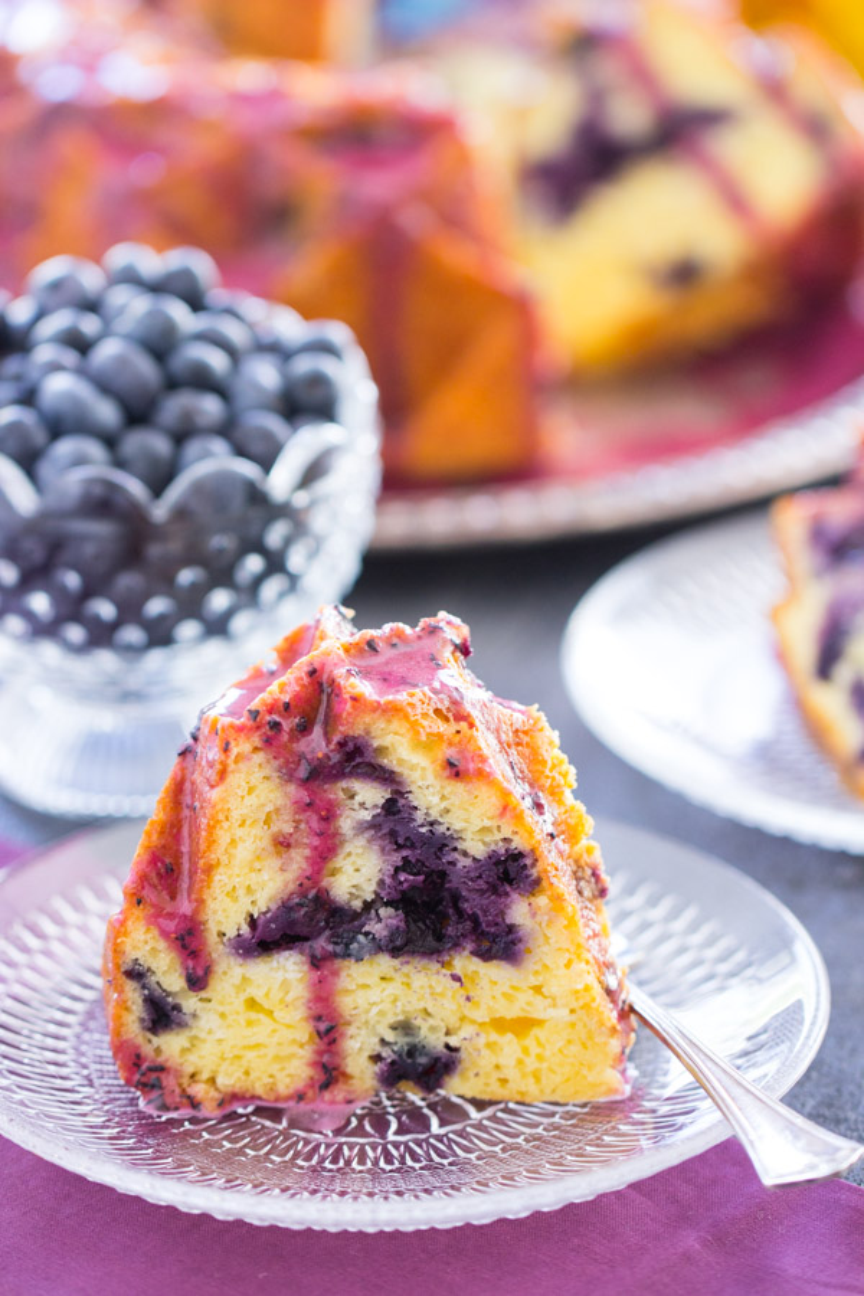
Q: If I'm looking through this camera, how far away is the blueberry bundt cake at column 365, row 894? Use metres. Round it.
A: Roughly 0.43 metres.
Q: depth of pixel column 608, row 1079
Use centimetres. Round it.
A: Roughly 43 centimetres.
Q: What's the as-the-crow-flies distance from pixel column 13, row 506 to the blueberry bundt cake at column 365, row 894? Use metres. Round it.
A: Roughly 0.14 metres.
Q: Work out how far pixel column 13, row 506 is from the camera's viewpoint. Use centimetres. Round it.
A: Roughly 52 centimetres.
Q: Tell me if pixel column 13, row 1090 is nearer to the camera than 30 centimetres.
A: No.
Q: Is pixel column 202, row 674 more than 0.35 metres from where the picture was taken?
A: Yes.
